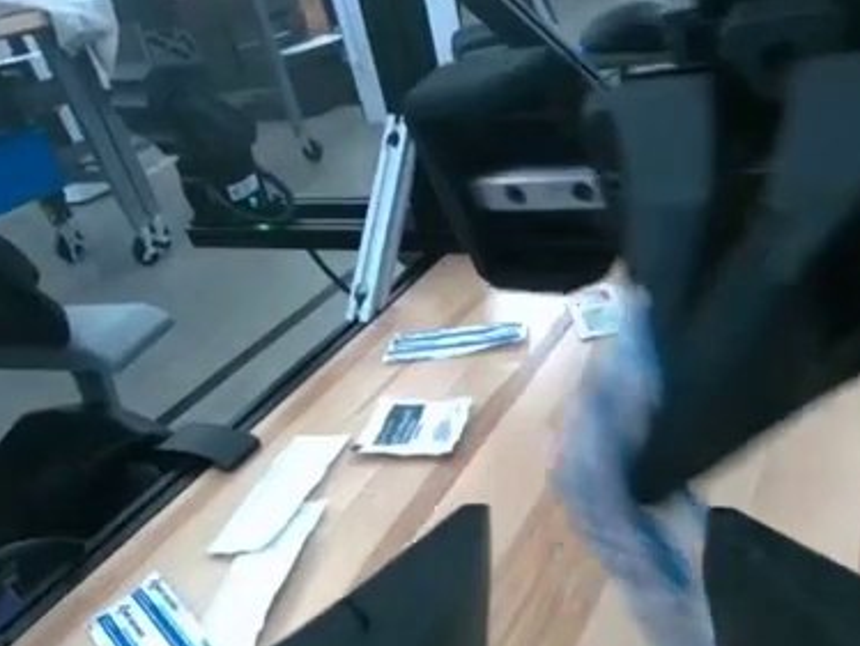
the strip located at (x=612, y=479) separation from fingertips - 0.3 inches.
